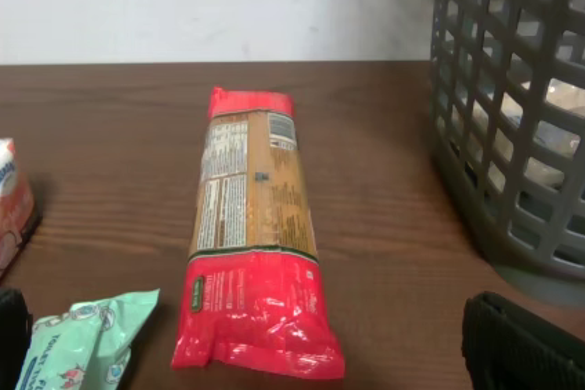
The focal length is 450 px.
Question: State the lateral offset of the mint packet with respect to the gripper tips. In inches, please.
Answer: 3.1 inches left

Question: how much sideways and how much vertical for the gripper to target the red pasta package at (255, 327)
In inches, please.
Answer: 0.3 inches right and 4.7 inches down

Question: How far should I advance the hand so its fingertips are level with the red pasta package (inches)?
Answer: 4.2 inches

Question: How much does the wrist need to advance for the fingertips to be even with the mint packet (inches)?
Answer: 3.0 inches

